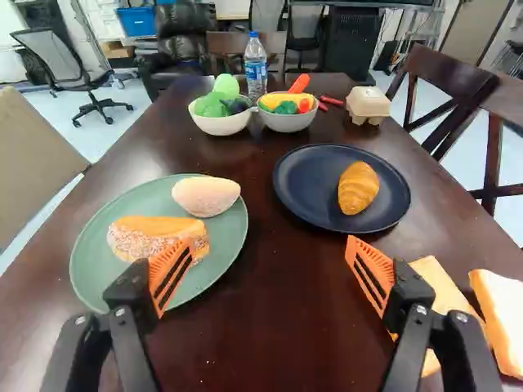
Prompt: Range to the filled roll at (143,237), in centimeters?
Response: 23.8cm.

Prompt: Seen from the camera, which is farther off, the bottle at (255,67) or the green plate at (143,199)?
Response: The bottle.

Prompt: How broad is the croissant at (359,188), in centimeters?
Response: 6.8cm.

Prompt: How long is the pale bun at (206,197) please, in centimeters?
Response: 10.9cm.

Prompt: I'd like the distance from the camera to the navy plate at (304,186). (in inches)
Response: 15.0in.

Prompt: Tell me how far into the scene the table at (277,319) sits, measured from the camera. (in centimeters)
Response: 23.0cm.

